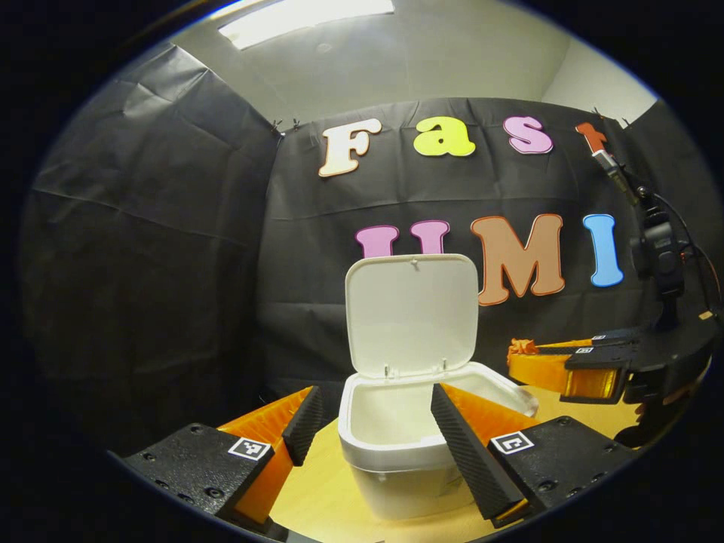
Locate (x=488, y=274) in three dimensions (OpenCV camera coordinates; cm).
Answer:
(38.2, 0.9, 65.1)

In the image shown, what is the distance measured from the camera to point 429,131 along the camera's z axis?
0.738 m

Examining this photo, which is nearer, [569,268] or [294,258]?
[569,268]

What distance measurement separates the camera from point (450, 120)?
0.707 m

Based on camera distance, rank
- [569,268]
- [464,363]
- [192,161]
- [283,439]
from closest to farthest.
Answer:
1. [283,439]
2. [464,363]
3. [192,161]
4. [569,268]

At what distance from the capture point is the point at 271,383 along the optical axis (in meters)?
0.855

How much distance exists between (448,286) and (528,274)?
49.2 centimetres

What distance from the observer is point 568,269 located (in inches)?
22.00

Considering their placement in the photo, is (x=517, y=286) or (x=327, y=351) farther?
(x=327, y=351)

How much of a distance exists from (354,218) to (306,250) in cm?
22.1

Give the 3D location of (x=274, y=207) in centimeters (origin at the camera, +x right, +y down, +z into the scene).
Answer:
(-36.1, -29.5, 89.9)

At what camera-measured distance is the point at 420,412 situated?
0.302 meters

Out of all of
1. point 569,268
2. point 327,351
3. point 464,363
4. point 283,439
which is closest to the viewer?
point 283,439

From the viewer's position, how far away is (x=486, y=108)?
2.118ft

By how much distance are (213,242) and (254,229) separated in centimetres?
23.4

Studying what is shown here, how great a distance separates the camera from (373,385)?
0.301 metres

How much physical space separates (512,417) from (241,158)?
973 millimetres

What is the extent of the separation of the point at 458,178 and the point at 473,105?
1.432ft

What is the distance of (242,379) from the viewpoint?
2.258 ft

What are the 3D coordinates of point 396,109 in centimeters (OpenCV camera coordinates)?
(13.6, -78.6, 79.1)

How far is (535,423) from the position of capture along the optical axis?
0.205 feet

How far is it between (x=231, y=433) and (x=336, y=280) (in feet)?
2.510

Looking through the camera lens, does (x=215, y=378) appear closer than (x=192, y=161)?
No
